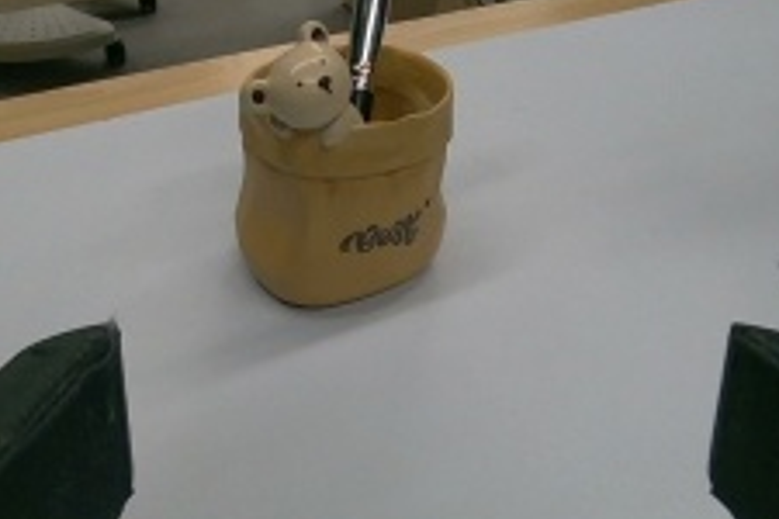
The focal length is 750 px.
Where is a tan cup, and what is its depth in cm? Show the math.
Position in the image: (341, 209)
Edges: (248, 172), (442, 180)
Size in the image = sqrt((442 - 248)^2 + (180 - 172)^2) = 194 px
Real size: about 7.2 cm
Depth = focal length * real size / size in the image = 750 * 7.2 / 194 = 27.8 cm
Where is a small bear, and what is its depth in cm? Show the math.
Position in the image: (299, 95)
Edges: (276, 58), (352, 130)
Size in the image = sqrt((352 - 276)^2 + (130 - 58)^2) = 105 px
Real size: about 3.4 cm
Depth = focal length * real size / size in the image = 750 * 3.4 / 105 = 24.3 cm
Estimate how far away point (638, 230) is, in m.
0.34
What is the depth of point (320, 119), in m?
0.24
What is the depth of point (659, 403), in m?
0.27
